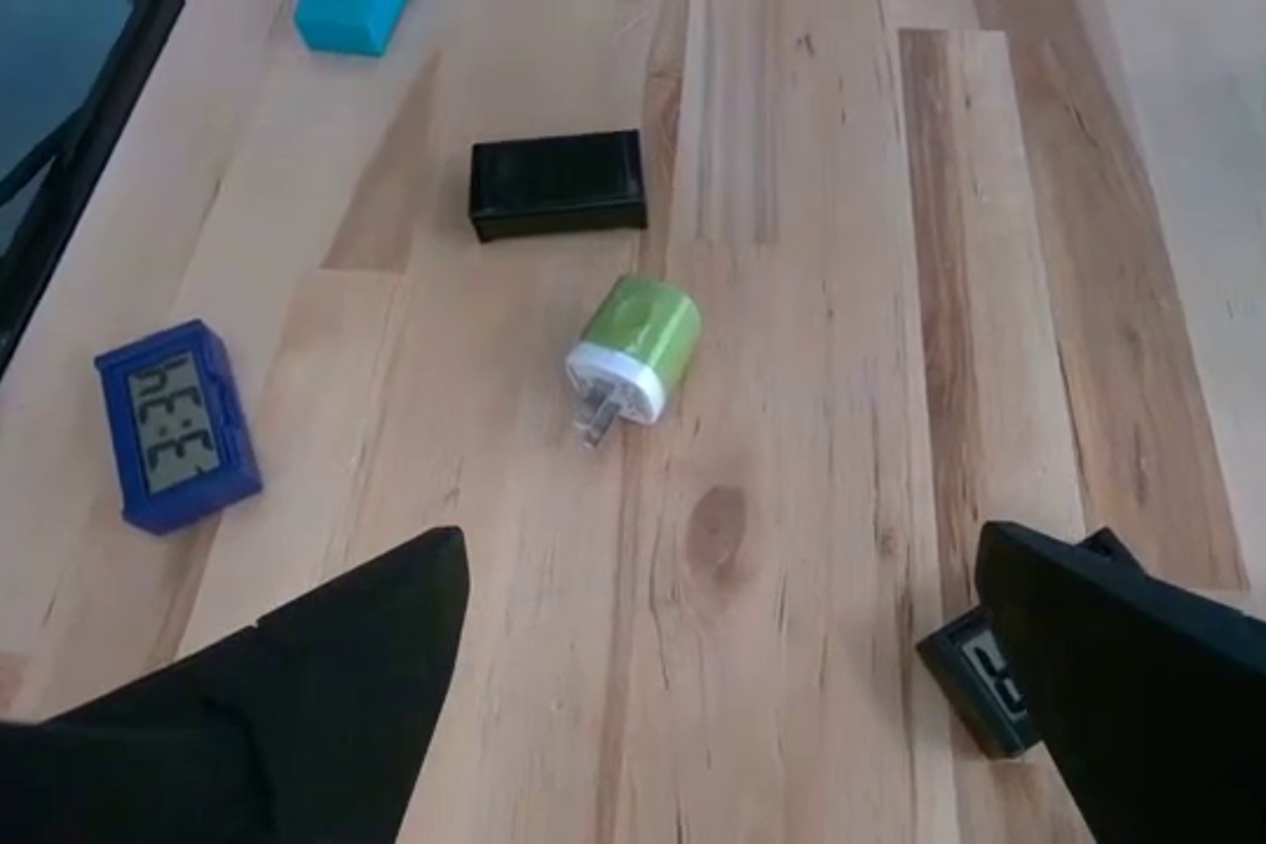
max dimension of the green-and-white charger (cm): 5.4
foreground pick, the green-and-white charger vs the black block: green-and-white charger
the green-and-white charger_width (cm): 3.2
